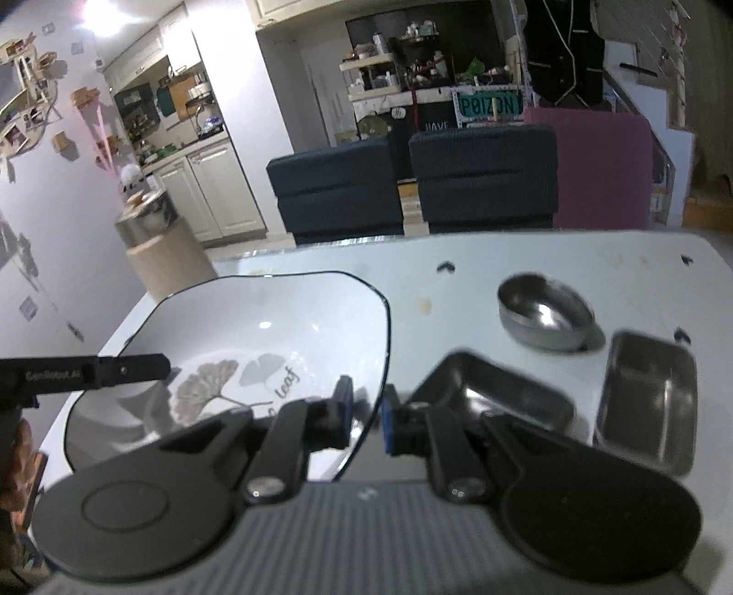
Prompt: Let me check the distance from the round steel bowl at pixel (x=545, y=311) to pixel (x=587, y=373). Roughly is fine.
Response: Roughly 9 centimeters

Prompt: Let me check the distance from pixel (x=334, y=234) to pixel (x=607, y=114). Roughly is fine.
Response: Roughly 146 centimeters

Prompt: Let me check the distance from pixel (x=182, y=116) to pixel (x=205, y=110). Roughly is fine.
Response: Roughly 45 centimeters

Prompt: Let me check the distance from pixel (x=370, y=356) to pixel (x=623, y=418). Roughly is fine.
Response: Roughly 28 centimeters

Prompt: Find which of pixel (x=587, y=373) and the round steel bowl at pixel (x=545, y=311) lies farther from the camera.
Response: The round steel bowl at pixel (x=545, y=311)

